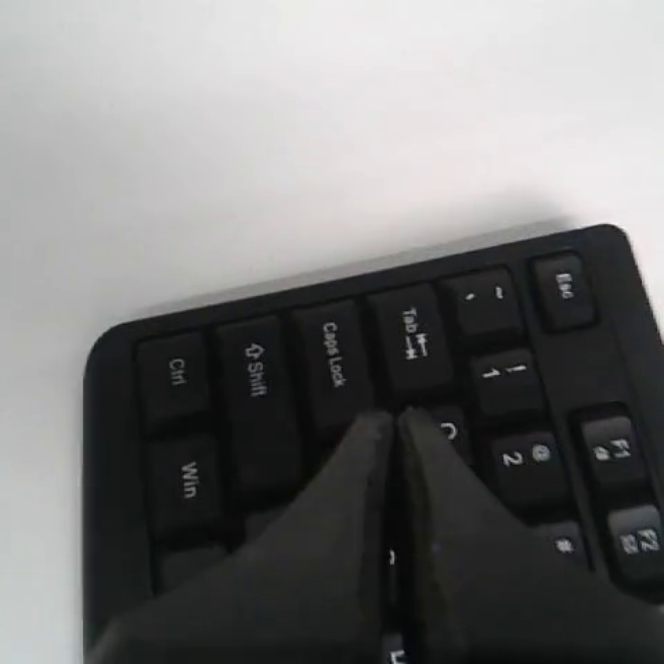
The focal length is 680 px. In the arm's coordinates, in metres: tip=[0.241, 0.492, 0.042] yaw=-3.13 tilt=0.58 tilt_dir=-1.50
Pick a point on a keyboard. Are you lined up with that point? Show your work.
Keyboard: at (523, 342)
Going straight down, the gripper lands at: (395, 484)
Gap right in the picture ≈ 0.030 m
Gap up in the picture ≈ 0.034 m
Picture right, in the arm's axes = (cos(yaw), sin(yaw)) = (cos(-3.13), sin(-3.13)) = (-1.000, -0.012)
Picture up, in the arm's axes = (-sin(yaw), cos(yaw)) = (0.012, -1.000)
Move = gap right × picture right + gap up × picture up = 0.030 × (-1.000, -0.012) + 0.034 × (0.012, -1.000) = (-0.030, -0.034) m
New position = tip + move = (0.241, 0.492) + (-0.030, -0.034) = (0.211, 0.458) m
Distance to move = √((-0.030)² + (-0.034)²) = 0.045 m
Lined up (within 0.02 m)? 0.045 ≥ 0.02, so no
